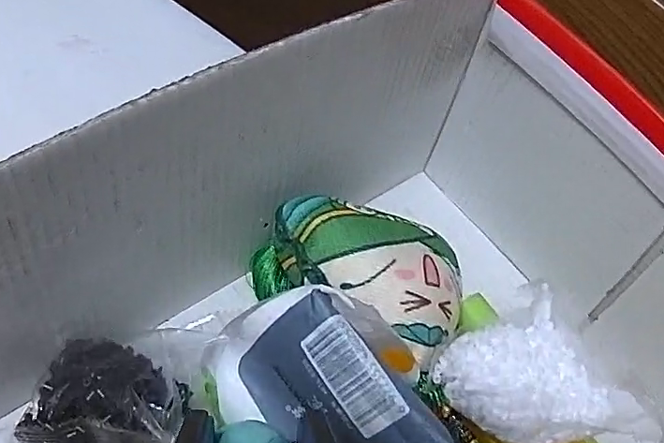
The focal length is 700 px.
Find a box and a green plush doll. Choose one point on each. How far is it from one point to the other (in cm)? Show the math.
Box: at (450, 108), depth ≈ 27.8 cm
Green plush doll: at (393, 264), depth ≈ 22.2 cm
Difference in the image plane ≈ 7.4 cm
Depth difference = 27.8 - 22.2 = 5.6 cm
Total distance = sqrt(difference in the image plane^2 + depth difference^2) = sqrt(7.4^2 + 5.6^2) = 9.3 cm
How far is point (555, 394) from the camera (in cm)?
19.9
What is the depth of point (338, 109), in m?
0.227
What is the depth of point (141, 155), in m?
0.183
